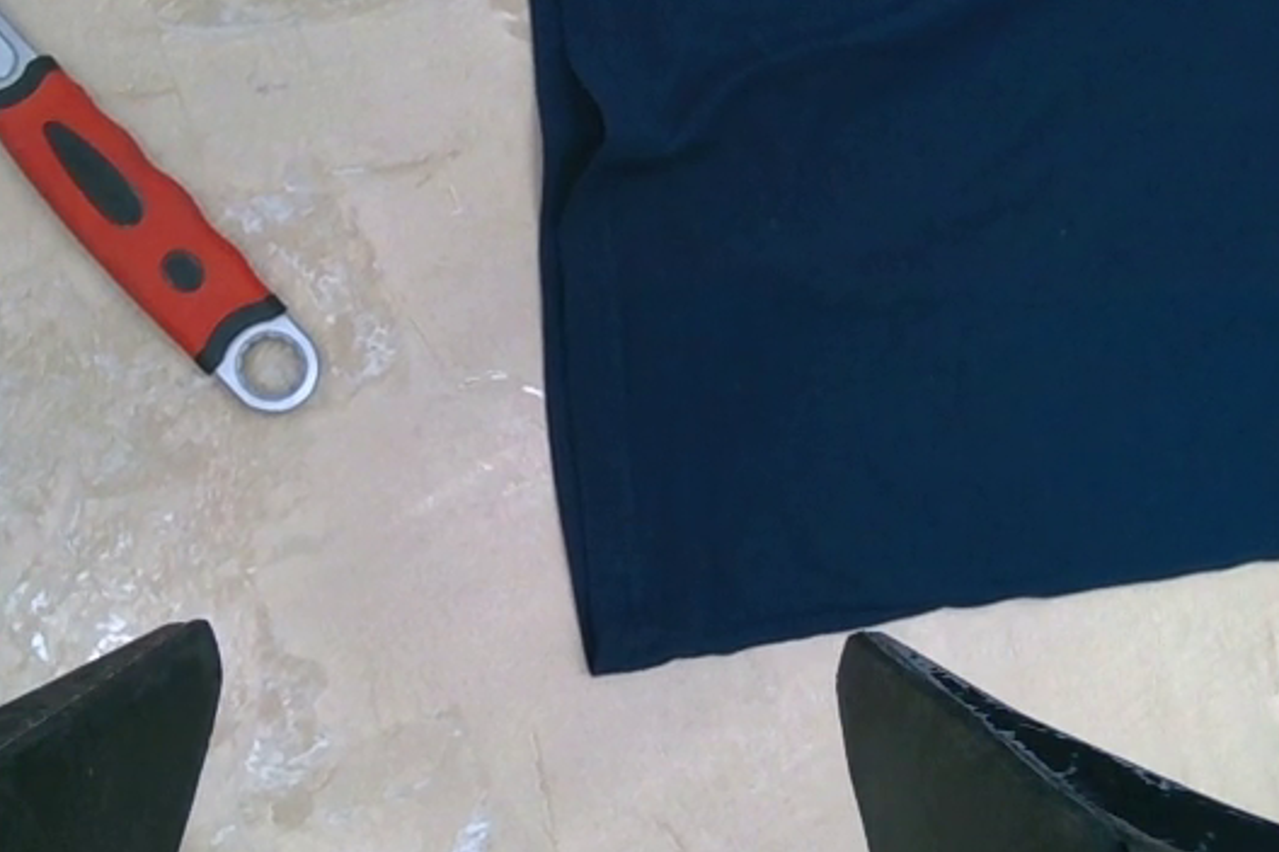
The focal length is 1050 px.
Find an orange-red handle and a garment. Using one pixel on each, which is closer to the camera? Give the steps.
Orange-red handle: at (132, 216), depth ≈ 33.0 cm
Garment: at (1037, 175), depth ≈ 41.9 cm
Depths: 33.0 < 41.9
Answer: orange-red handle
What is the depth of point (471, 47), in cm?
37.3
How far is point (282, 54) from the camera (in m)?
0.358
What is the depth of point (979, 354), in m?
0.413
